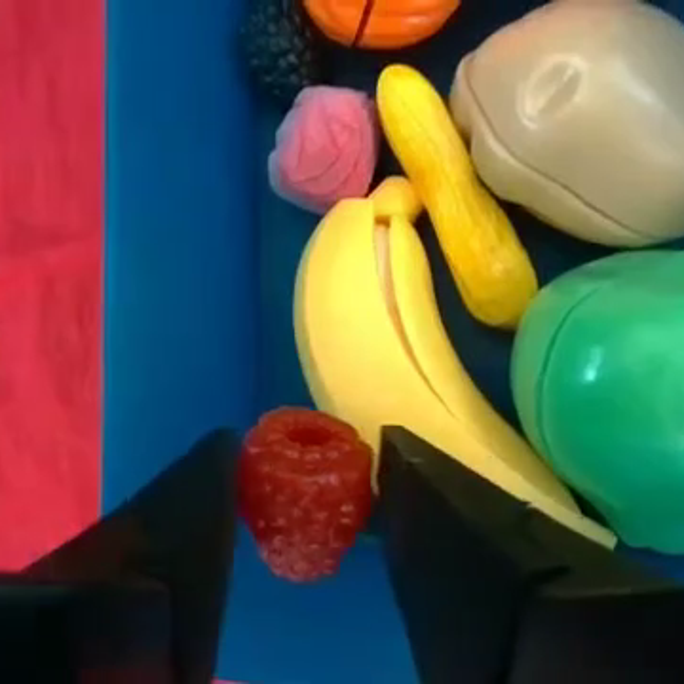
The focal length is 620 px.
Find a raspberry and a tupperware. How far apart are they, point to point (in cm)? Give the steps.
Raspberry: pixel (304, 493), depth ≈ 8.8 cm
Tupperware: pixel (183, 228), depth ≈ 13.0 cm
Offset across the image ≈ 5.1 cm
Depth offset = 13.0 - 8.8 = 4.2 cm
Straight-line distance = √(offset across the image² + depth offset²) = √(5.1² + 4.2²) = 6.6 cm
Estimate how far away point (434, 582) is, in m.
0.08
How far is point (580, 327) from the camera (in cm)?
10.3
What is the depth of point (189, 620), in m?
0.07
